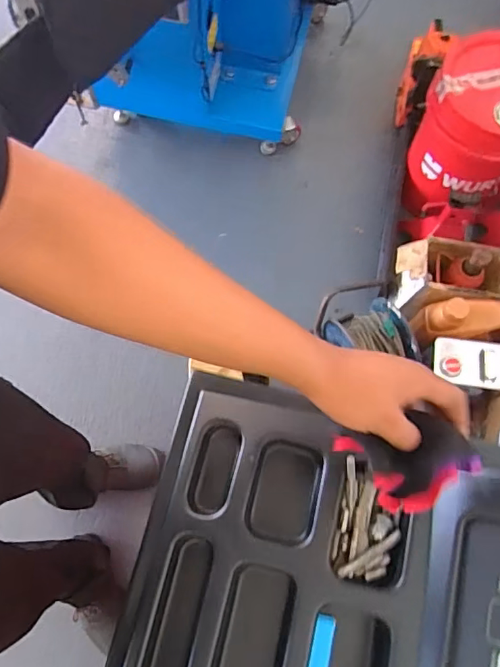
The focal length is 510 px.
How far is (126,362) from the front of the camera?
1.38 meters

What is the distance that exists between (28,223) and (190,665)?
0.45m

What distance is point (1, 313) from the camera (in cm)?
130.0

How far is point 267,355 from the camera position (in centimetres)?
38.0

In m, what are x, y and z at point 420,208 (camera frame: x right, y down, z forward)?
(0.463, -0.335, 1.415)

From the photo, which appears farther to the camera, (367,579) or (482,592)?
(367,579)

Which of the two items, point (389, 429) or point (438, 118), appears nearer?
point (389, 429)

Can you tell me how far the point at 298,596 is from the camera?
49.7cm

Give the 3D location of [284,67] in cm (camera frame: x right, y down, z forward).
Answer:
(9.3, -73.4, 146.5)

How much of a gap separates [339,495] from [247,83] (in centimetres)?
131.1

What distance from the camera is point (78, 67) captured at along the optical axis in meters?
0.84

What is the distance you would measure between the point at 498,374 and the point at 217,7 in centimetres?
113.0

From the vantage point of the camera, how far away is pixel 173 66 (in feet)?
4.28

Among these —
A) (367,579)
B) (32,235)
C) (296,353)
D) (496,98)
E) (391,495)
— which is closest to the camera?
(32,235)

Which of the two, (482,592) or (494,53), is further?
(494,53)

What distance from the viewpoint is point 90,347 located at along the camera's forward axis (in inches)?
53.76

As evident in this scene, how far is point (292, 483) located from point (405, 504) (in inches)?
8.61

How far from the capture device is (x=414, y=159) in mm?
1376

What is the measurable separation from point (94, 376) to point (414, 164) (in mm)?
1020

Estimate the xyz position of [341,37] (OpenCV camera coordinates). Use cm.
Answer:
(29.5, -95.6, 172.1)

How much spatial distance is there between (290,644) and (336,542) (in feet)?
0.36

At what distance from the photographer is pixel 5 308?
4.281ft

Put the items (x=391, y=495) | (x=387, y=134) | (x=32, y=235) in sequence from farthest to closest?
(x=387, y=134) > (x=391, y=495) > (x=32, y=235)
